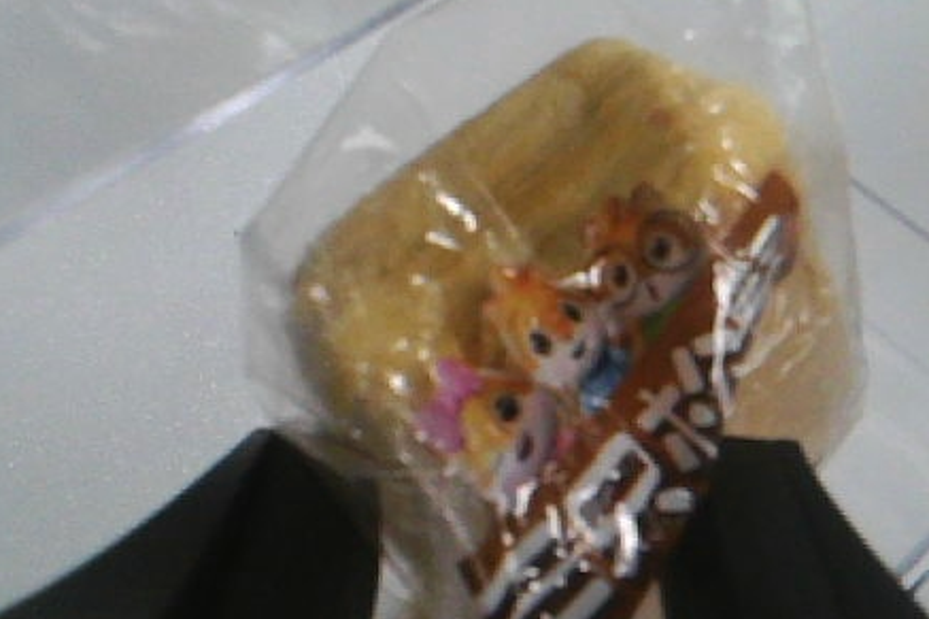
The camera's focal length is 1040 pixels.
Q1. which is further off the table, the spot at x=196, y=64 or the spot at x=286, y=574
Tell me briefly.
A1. Of the spot at x=196, y=64 and the spot at x=286, y=574, the spot at x=286, y=574 is higher.

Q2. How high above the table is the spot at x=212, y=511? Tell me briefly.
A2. The spot at x=212, y=511 is 7.3 inches above the table.

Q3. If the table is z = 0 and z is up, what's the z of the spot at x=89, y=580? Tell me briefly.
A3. Relative to the table, the height of the spot at x=89, y=580 is 7.7 inches.

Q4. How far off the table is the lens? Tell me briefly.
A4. The lens's height over the table is 10.9 inches.

